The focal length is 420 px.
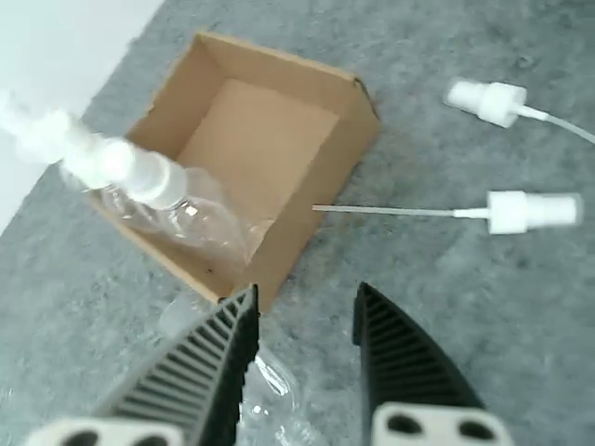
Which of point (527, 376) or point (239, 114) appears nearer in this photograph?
point (527, 376)

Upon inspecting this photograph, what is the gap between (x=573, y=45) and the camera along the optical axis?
0.934 ft

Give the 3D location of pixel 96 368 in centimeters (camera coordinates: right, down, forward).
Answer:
(-16.8, 12.0, 35.3)

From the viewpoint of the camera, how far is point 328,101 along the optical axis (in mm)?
335

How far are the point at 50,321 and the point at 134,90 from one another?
260mm

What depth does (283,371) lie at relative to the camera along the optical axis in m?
0.296

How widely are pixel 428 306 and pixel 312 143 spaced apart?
16.4cm

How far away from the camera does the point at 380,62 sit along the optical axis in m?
0.349

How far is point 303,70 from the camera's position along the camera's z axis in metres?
0.310

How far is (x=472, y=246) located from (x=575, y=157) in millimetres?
82

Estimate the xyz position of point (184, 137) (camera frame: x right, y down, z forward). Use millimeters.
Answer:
(-110, -86, 410)

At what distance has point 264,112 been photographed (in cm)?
38.6

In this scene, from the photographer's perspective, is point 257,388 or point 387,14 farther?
point 387,14

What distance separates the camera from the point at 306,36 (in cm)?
39.8

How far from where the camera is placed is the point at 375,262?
290 millimetres

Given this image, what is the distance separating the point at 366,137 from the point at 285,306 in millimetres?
141

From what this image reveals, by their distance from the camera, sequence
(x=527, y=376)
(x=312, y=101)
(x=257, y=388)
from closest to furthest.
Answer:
(x=527, y=376) < (x=257, y=388) < (x=312, y=101)

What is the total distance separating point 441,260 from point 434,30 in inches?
7.60

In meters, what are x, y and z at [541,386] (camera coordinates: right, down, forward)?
(0.136, 0.090, 0.234)

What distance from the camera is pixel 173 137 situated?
0.401 meters

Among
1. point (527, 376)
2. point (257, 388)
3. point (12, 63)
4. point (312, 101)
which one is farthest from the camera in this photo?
point (12, 63)

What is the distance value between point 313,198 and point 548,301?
0.520ft

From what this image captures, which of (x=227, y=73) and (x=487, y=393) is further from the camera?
(x=227, y=73)
